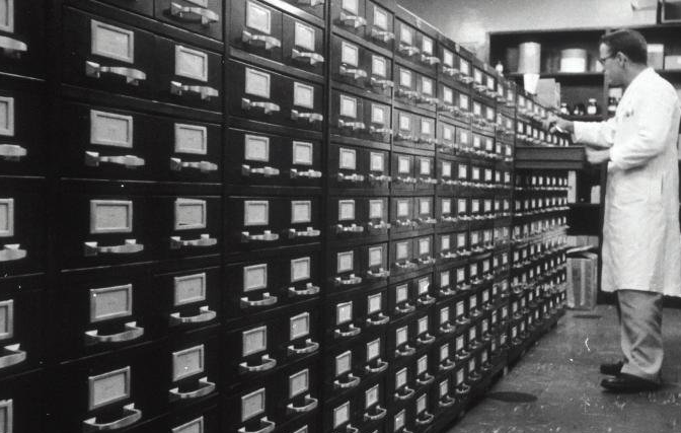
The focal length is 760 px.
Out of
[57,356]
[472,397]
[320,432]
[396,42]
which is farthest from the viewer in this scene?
[472,397]

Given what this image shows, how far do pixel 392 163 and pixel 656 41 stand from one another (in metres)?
5.21

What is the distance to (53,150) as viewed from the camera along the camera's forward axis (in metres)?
1.20

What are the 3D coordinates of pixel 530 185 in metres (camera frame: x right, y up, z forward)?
(1.20, 0.20, 4.81)

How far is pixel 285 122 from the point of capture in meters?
1.94

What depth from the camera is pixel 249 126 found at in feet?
5.80

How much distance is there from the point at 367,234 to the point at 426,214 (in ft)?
1.95

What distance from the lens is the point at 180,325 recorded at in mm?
1561

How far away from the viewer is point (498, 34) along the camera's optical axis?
7332 millimetres

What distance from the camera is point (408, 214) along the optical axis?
2.84 meters

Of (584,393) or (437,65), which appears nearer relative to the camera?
(437,65)

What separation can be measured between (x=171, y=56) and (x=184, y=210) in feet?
1.01

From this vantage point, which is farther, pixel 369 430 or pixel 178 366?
pixel 369 430

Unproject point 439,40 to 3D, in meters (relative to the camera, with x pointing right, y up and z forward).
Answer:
(0.40, 0.72, 3.11)

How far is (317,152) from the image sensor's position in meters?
2.13

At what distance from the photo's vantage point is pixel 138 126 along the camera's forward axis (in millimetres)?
1406

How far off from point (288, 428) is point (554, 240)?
13.0 ft

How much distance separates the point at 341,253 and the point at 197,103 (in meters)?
0.85

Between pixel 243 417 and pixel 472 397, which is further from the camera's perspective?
pixel 472 397

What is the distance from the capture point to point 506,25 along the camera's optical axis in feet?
24.1

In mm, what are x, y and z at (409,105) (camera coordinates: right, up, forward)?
(255, 406, 2804)

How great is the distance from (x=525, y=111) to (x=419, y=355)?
225 centimetres

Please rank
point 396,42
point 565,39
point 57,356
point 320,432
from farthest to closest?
point 565,39 > point 396,42 > point 320,432 > point 57,356
